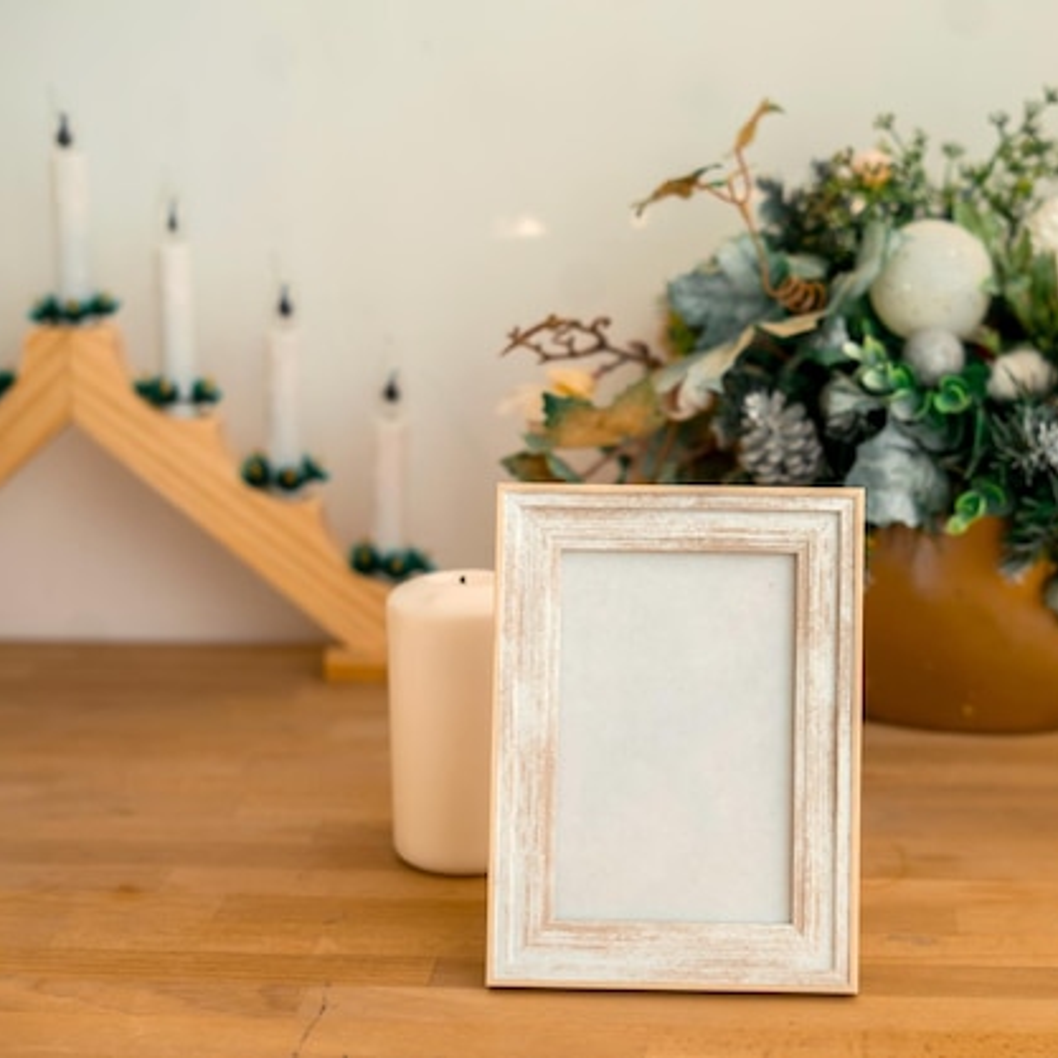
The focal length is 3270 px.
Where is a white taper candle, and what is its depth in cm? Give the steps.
Location: (178, 313)
Edges: (171, 204), (183, 414)
Size in the image = sqrt((183 - 171)^2 + (414 - 204)^2) = 210 px
Physical size ≈ 11.7 cm
Depth = focal length * physical size / size in the image = 3270 * 11.7 / 210 = 182.2 cm
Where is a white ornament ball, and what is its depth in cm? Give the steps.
Location: (934, 282)
Edges: (889, 326), (978, 239)
Size in the image = sqrt((978 - 889)^2 + (326 - 239)^2) = 124 px
Physical size ≈ 6.3 cm
Depth = focal length * physical size / size in the image = 3270 * 6.3 / 124 = 166.1 cm
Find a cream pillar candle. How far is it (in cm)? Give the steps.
Location: (442, 719)
Edges: (442, 574), (442, 871)
Size in the image = 871 - 574 = 297 px
Physical size ≈ 13.7 cm
Depth = focal length * physical size / size in the image = 3270 * 13.7 / 297 = 150.8 cm
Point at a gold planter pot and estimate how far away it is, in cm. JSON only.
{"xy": [978, 640], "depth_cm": 170.3}
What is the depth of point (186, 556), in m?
1.908
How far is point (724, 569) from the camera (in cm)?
141.9
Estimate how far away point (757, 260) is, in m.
1.701
